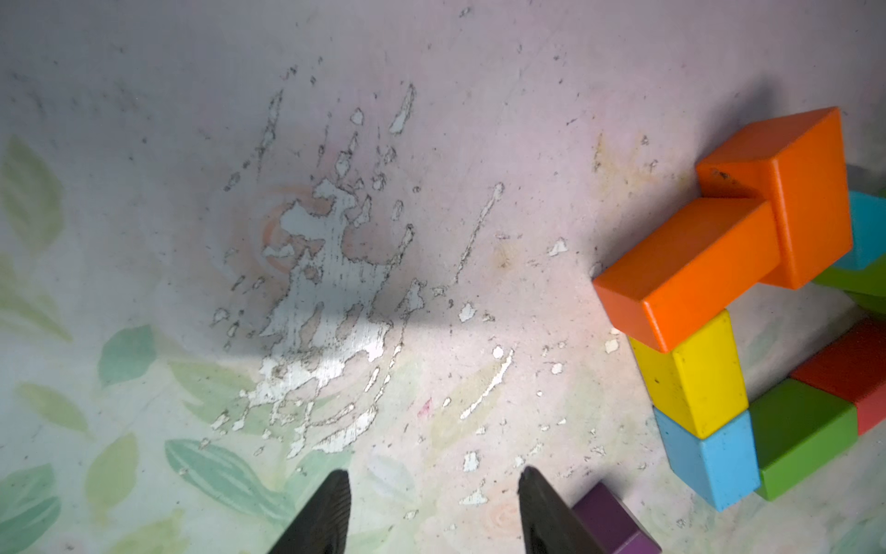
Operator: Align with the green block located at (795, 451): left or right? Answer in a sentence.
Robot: Relative to my fingers, the green block located at (795, 451) is on my right.
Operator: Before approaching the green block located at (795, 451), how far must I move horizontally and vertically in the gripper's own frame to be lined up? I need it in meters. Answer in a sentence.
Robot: Aligning the claw with the green block located at (795, 451) in the gripper's frame takes 0.197 meters to the right and 0.063 meters down.
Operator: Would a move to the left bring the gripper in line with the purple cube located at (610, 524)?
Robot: No
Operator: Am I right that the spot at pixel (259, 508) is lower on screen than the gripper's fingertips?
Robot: Yes.
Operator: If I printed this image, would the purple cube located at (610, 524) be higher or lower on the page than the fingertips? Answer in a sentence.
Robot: In the image, the purple cube located at (610, 524) appears lower than the fingertips.
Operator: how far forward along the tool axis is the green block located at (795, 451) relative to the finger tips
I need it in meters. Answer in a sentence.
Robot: Projected onto the approach axis, the distance from the fingertips to the green block located at (795, 451) comes to 0.051 meters.
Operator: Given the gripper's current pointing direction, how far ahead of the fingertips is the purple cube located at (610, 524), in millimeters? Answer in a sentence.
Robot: Along where the gripper points, the separation between its tips and the purple cube located at (610, 524) is 33 millimeters.
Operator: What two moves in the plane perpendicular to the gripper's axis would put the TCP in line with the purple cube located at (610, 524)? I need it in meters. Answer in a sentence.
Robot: The alignment correction needed for the purple cube located at (610, 524) in gripper coordinates is 0.094 meters to the right and 0.093 meters down.
